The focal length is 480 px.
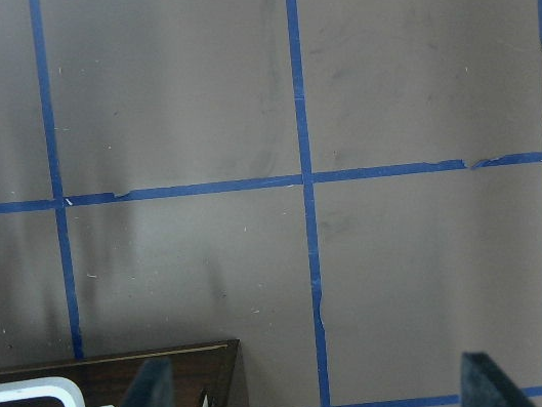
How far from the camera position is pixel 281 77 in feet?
1.486

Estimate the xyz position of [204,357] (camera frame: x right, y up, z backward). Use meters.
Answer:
(-0.064, -0.148, -0.462)

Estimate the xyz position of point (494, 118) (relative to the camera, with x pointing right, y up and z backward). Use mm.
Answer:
(216, 82, -455)

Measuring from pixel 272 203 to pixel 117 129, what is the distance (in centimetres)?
16.6

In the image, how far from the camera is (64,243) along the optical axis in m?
0.475

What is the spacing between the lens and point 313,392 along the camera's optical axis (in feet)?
1.608

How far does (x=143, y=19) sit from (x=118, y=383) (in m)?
0.338

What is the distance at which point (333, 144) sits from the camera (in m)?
0.460

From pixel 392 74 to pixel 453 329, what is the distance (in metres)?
0.262

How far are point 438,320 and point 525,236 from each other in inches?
4.72

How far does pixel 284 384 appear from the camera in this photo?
1.607ft

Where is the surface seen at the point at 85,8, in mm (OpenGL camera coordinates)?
(-175, 184, -447)

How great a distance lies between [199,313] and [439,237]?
25.1cm

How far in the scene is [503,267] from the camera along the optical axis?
1.550ft

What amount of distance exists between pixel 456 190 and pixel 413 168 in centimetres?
4.8

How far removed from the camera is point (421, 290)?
0.476 metres

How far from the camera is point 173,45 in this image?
45.1 centimetres

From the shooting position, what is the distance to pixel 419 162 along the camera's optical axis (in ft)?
1.513

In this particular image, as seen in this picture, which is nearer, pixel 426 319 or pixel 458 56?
pixel 458 56
